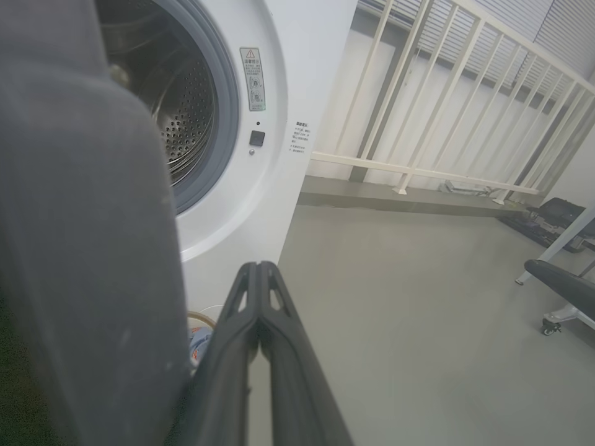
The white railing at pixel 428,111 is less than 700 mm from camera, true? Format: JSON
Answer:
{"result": false}
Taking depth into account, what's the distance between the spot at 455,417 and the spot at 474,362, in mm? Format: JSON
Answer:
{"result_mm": 217}
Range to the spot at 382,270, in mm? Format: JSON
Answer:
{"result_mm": 1150}
